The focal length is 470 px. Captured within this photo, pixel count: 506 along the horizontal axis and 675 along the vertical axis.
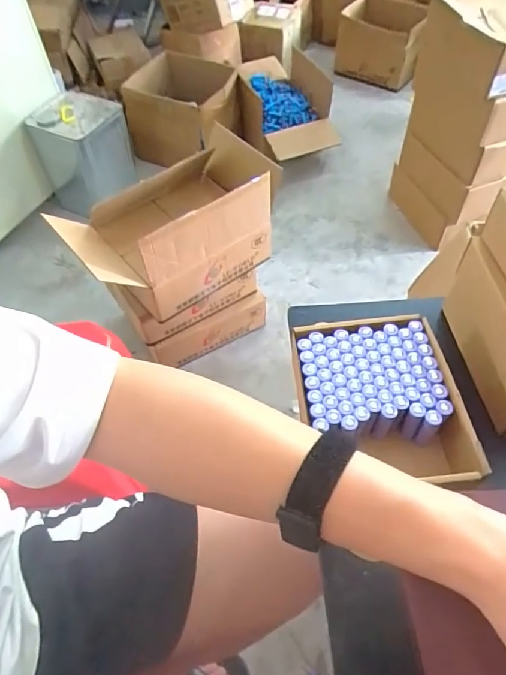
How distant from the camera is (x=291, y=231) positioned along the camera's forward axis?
157.5cm

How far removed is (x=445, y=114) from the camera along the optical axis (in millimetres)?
1267

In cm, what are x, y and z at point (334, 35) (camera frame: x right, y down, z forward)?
(35.4, -130.4, 203.4)

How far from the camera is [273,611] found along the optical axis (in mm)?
515

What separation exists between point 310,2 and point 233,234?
1620mm

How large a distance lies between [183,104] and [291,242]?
22.57 inches

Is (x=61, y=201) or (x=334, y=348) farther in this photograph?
(x=61, y=201)

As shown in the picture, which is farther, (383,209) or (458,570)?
(383,209)

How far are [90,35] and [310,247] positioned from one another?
127.8 centimetres

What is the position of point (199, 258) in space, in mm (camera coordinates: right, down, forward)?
(-113, -170, 1007)

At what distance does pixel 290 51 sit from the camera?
6.006 ft

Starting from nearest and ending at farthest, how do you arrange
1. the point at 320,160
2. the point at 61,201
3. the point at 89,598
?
1. the point at 89,598
2. the point at 61,201
3. the point at 320,160

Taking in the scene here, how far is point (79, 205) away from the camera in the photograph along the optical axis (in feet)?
5.115

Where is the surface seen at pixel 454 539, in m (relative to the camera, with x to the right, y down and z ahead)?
(0.098, 0.098, 0.229)

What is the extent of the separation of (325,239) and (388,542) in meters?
1.368

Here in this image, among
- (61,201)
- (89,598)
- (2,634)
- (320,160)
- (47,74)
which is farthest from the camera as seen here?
(320,160)

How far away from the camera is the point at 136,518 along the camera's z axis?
51.0cm

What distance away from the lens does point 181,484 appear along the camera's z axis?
0.294m

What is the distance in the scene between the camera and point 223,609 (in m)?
0.486

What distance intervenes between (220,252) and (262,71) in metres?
1.144

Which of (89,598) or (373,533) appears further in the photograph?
(89,598)

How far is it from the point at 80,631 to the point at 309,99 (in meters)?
1.779

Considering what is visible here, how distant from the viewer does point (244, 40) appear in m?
1.911
